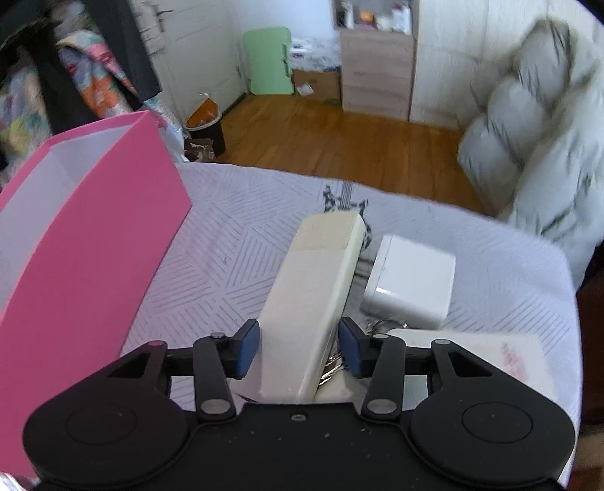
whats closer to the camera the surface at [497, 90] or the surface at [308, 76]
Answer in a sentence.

For the surface at [497, 90] versus the surface at [308, 76], closer to the camera is the surface at [497, 90].

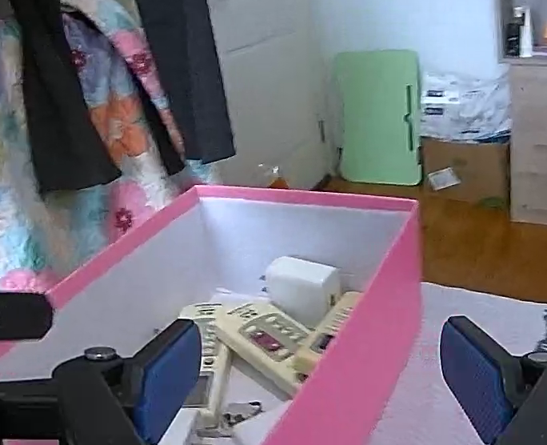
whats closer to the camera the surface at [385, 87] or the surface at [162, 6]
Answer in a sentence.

For the surface at [385, 87] versus the surface at [162, 6], closer to the camera is the surface at [162, 6].

